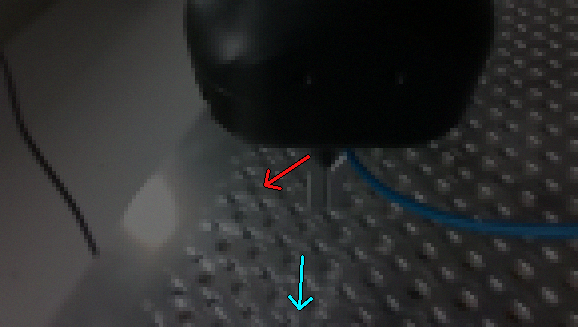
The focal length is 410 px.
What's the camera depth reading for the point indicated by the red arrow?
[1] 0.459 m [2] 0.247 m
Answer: 2
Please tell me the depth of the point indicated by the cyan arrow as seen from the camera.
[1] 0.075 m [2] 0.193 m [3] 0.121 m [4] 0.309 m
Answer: 2
